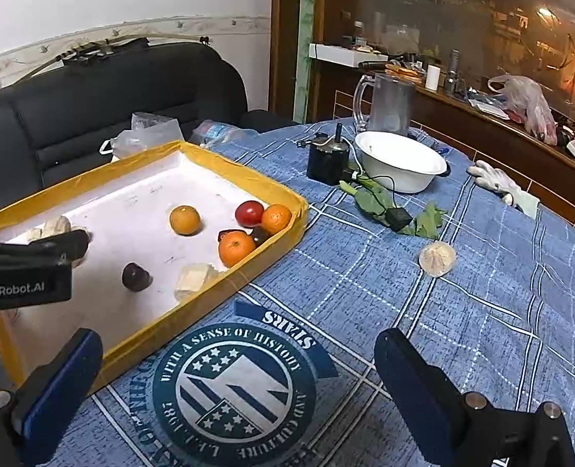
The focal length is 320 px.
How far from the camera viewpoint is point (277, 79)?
1381mm

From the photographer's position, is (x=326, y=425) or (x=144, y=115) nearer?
(x=326, y=425)

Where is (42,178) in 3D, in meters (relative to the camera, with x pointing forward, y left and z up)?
(0.774, 0.748, 0.180)

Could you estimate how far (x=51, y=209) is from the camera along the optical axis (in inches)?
11.89

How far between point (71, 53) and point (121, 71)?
9.53 inches

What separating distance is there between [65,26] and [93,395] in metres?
1.278

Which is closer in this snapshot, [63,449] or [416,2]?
[63,449]

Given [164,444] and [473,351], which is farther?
[473,351]

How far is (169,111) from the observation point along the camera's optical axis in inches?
42.01

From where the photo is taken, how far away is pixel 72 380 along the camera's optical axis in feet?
0.229

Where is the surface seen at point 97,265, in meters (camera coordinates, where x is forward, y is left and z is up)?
(0.275, 0.185, -0.031)

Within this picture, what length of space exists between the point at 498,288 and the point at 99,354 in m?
0.398

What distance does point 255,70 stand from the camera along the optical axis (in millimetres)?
1517

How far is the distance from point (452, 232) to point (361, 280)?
180 millimetres

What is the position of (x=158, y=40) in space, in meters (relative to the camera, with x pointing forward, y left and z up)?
(1.074, 0.498, 0.804)

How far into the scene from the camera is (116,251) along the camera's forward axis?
295 mm

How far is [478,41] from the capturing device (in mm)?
808

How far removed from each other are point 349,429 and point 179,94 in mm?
1192

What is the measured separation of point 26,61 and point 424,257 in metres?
1.314

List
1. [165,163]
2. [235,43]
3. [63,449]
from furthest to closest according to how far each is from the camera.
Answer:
1. [235,43]
2. [165,163]
3. [63,449]

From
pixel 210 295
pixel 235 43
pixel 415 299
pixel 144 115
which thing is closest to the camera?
pixel 210 295

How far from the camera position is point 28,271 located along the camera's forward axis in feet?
0.345

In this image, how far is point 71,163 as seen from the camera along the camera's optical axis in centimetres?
83.7
